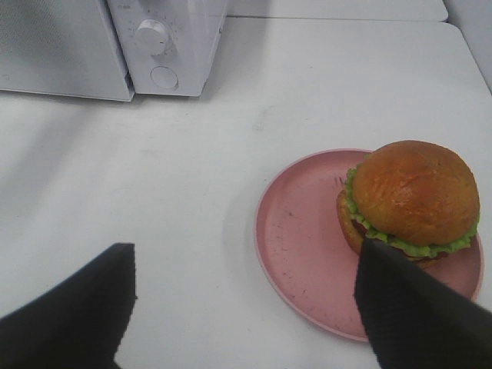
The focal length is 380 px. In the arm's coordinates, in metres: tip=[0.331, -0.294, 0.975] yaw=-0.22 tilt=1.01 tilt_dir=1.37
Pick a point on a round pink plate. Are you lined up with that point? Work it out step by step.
Round pink plate: at (300, 230)
Where the gripper would land if it went straight down: below the picture
Gap right in the picture: about 0.057 m
Gap up in the picture: about 0.142 m
Picture right, in the arm's axes = (cos(yaw), sin(yaw)) = (cos(-0.22), sin(-0.22)) = (0.976, -0.218)
Picture up, in the arm's axes = (-sin(yaw), cos(yaw)) = (0.218, 0.976)
Move = gap right * picture right + gap up * picture up = 0.057 * (0.976, -0.218) + 0.142 * (0.218, 0.976) = (0.087, 0.126) m
Target = tip + move = (0.331, -0.294) + (0.087, 0.126) = (0.418, -0.168) m
Distance to move = sqrt(0.087^2 + 0.126^2) = 0.153 m
Lined up (within 0.02 m)? 0.153 >= 0.02, so no
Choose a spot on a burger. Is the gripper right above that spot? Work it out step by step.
Burger: at (415, 193)
Where the gripper would land if it went straight down: below the picture
Gap right in the picture: about 0.133 m
Gap up in the picture: about 0.120 m
Picture right, in the arm's axes = (cos(yaw), sin(yaw)) = (cos(-0.22), sin(-0.22)) = (0.976, -0.218)
Picture up, in the arm's axes = (-sin(yaw), cos(yaw)) = (0.218, 0.976)
Move = gap right * picture right + gap up * picture up = 0.133 * (0.976, -0.218) + 0.120 * (0.218, 0.976) = (0.156, 0.088) m
Target = tip + move = (0.331, -0.294) + (0.156, 0.088) = (0.487, -0.206) m
Distance to move = sqrt(0.156^2 + 0.088^2) = 0.179 m
Lined up (within 0.02 m)? 0.179 >= 0.02, so no
